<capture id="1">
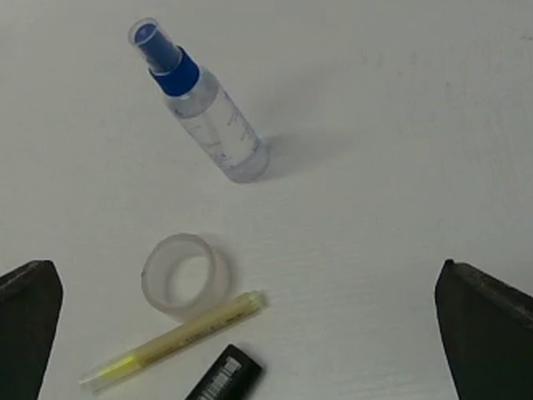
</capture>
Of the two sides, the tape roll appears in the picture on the left.
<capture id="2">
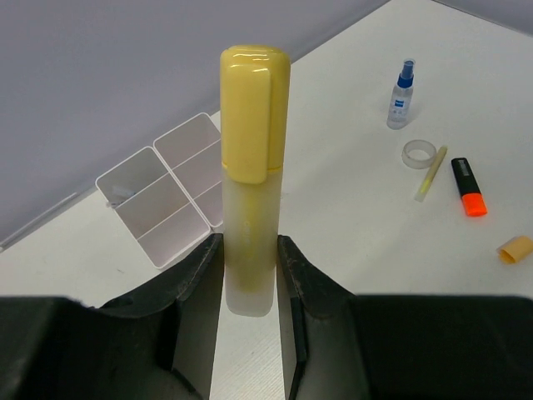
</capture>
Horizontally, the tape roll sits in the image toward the right.
